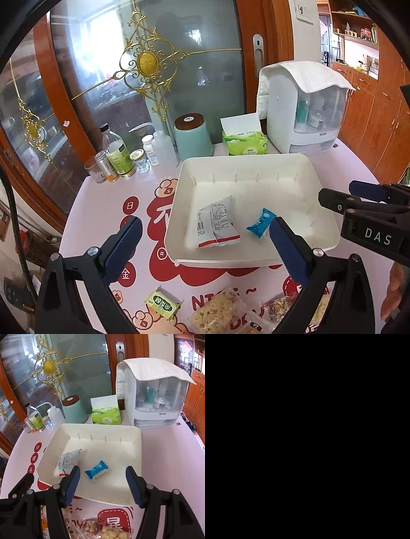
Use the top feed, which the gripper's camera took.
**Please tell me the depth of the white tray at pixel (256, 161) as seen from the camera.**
approximately 36.9 centimeters

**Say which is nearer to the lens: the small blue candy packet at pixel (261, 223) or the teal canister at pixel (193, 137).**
the small blue candy packet

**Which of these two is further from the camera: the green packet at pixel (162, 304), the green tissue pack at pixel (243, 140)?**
the green tissue pack

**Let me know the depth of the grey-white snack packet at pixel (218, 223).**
approximately 29.4 centimeters

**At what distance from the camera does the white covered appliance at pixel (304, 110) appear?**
approximately 34.1 centimeters

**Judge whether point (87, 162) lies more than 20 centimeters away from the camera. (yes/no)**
yes

